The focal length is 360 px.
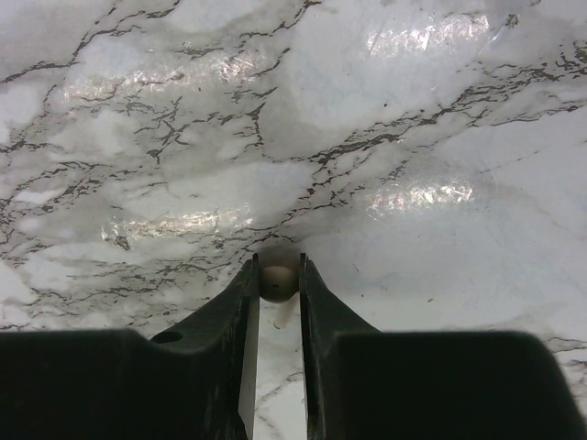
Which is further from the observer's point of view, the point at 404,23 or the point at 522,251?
the point at 522,251

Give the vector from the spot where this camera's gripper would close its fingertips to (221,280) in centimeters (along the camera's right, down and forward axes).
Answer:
(-2.6, 0.6, 0.8)

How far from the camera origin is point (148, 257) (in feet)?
0.507

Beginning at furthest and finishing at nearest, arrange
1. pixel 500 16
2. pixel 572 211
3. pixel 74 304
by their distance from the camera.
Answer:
pixel 74 304 > pixel 572 211 > pixel 500 16

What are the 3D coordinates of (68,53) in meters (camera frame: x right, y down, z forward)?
(-0.080, -0.059, 0.125)

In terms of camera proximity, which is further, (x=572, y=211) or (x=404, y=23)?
(x=572, y=211)

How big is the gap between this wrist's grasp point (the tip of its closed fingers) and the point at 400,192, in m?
0.057

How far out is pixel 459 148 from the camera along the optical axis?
13.0cm

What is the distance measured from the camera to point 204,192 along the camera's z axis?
0.142 m

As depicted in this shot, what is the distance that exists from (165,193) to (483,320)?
5.75 inches

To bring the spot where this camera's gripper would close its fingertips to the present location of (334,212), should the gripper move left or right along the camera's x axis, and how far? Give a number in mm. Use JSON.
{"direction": "right", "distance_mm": 21}

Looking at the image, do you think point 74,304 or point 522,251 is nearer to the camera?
point 522,251

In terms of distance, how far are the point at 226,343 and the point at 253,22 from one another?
0.102 meters

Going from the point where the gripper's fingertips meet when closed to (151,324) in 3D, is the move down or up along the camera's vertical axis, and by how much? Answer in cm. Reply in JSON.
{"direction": "down", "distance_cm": 2.9}

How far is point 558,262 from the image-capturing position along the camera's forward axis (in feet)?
0.476

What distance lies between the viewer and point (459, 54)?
0.119 metres

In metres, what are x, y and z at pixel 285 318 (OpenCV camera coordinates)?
(-0.002, 0.024, 0.088)

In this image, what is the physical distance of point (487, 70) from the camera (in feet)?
0.393

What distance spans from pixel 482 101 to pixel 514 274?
0.073 meters

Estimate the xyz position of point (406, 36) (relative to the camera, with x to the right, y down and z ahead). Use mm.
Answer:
(36, -61, 117)

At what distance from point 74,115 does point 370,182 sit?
114 millimetres

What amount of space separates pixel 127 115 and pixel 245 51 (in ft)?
0.163

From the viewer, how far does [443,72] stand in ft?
0.397

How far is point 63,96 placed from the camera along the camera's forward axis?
131 millimetres

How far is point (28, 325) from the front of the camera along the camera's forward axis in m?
0.173

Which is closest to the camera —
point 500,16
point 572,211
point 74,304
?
point 500,16

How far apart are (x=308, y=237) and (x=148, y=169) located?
0.225 ft
